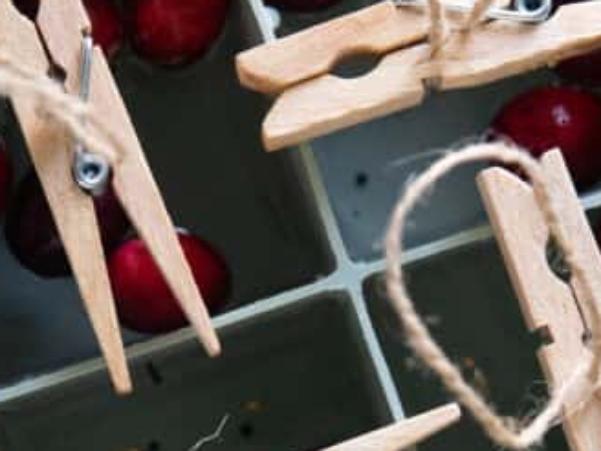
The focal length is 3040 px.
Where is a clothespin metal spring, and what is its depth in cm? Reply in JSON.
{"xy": [83, 158], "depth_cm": 41.1}
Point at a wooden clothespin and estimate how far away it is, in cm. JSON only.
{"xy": [90, 85], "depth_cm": 40.9}
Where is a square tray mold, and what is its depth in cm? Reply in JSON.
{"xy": [330, 270], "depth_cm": 43.2}
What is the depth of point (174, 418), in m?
0.451
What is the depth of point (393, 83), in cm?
41.6
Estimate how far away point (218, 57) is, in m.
0.443
